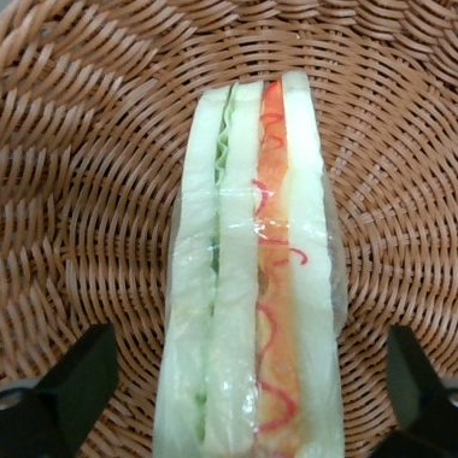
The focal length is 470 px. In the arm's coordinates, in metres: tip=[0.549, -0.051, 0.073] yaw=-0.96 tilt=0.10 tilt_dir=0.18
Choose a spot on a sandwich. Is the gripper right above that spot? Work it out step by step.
Sandwich: pixel (252, 288)
Spot straight below the gripper: (255, 334)
Error right in the image: about 0.000 m
Error up in the image: about 0.024 m
Image right, in the arm's axes = (cos(yaw), sin(yaw)) = (cos(-0.96), sin(-0.96)) = (0.574, -0.819)
Image up, in the arm's axes = (-sin(yaw), cos(yaw)) = (0.819, 0.574)
Move = error right * image right + error up * image up = 0.000 * (0.574, -0.819) + 0.024 * (0.819, 0.574) = (0.020, 0.014) m
Goal = tip + move = (0.549, -0.051) + (0.020, 0.014) = (0.569, -0.037) m
Distance to move = sqrt(0.020^2 + 0.014^2) = 0.024 m
Lined up (within 0.02 m)? 0.024 >= 0.02, so no
